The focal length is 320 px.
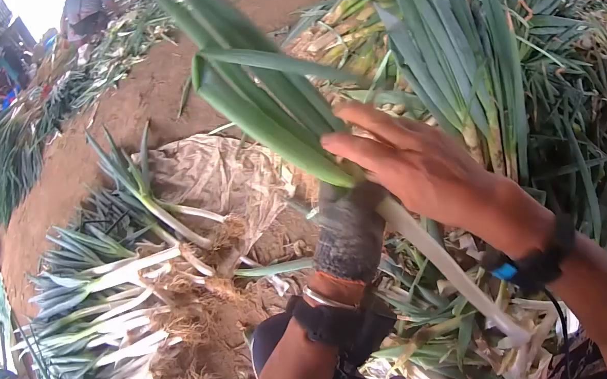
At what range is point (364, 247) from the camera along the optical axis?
0.277 metres

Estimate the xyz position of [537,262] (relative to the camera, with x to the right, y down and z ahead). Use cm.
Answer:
(18.2, 5.9, 19.4)

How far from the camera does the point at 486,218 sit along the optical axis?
0.217m

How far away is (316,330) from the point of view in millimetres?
271

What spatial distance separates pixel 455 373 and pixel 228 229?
0.719 meters

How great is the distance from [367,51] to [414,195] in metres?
0.678

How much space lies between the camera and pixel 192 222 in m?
1.002

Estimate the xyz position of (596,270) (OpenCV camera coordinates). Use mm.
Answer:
(221, 64, 158)

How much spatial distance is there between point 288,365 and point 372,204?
6.88 inches

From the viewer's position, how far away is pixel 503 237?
21.0 centimetres

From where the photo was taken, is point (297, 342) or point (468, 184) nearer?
point (468, 184)

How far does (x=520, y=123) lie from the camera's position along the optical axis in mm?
542

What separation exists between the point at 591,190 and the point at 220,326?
1053 mm

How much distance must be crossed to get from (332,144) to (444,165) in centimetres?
9.2

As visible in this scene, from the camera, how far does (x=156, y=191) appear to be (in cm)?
115.2

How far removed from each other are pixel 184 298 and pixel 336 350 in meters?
0.698

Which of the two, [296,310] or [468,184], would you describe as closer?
[468,184]

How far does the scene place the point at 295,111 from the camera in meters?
0.314

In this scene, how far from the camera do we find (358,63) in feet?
2.566

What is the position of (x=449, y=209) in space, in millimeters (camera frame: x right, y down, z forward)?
(114, 16, 229)
